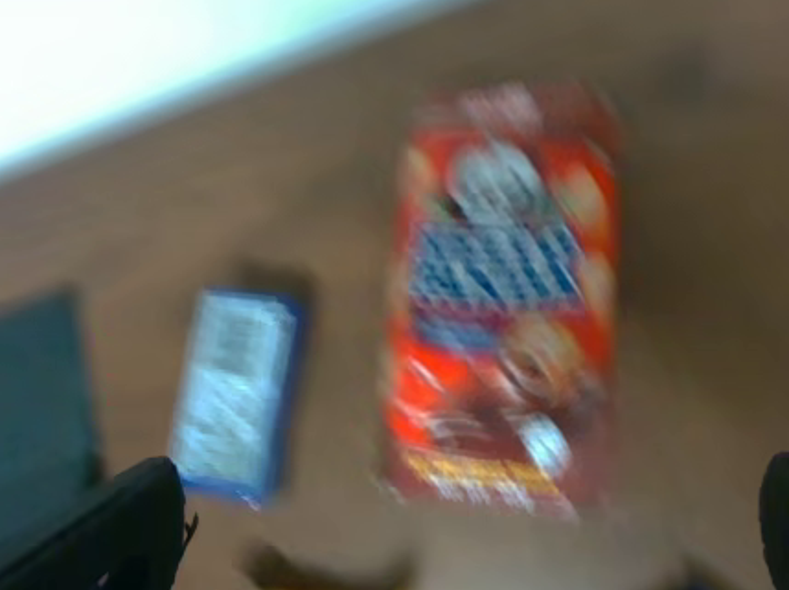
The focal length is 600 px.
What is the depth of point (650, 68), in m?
0.251
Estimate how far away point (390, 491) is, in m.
0.230
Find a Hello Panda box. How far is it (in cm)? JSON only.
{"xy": [497, 363], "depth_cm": 19.1}
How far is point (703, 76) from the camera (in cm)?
24.6
